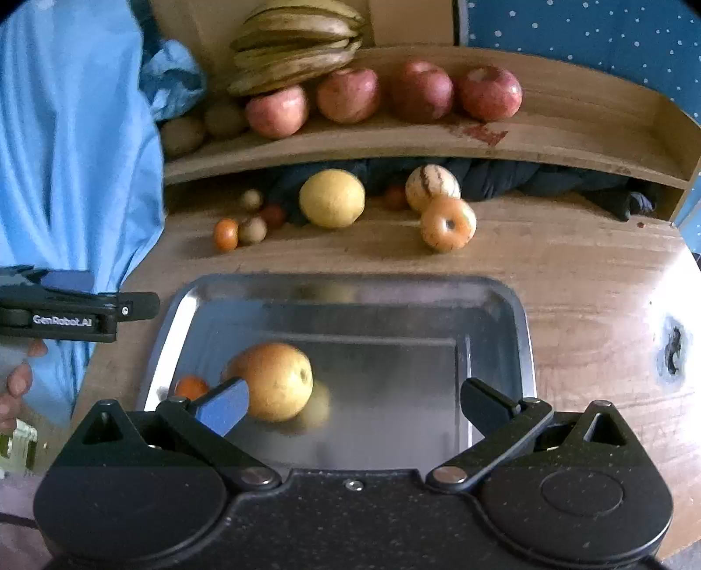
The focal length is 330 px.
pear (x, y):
(278, 380)
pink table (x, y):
Not visible
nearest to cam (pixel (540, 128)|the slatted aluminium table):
Slatted aluminium table not visible
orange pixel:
(191, 387)
